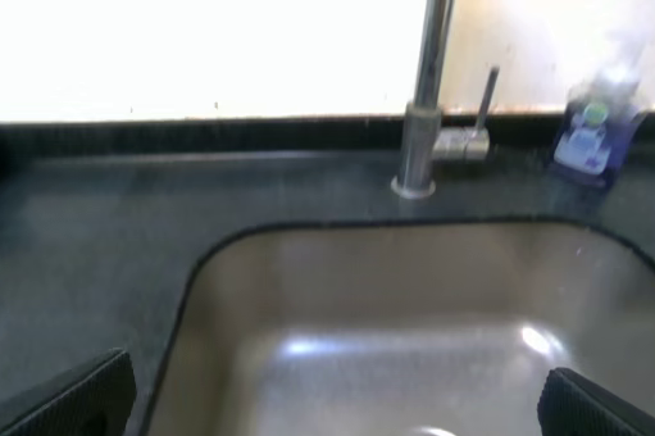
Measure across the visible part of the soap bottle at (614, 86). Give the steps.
True span ≈ 18.0 cm
Endpoints: (573, 178), (637, 37)
Span in pixels = √((637 - 573)² + (178 - 37)²) = 155 px
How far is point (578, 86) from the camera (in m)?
0.465
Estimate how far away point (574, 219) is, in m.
0.431
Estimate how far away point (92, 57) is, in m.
0.450
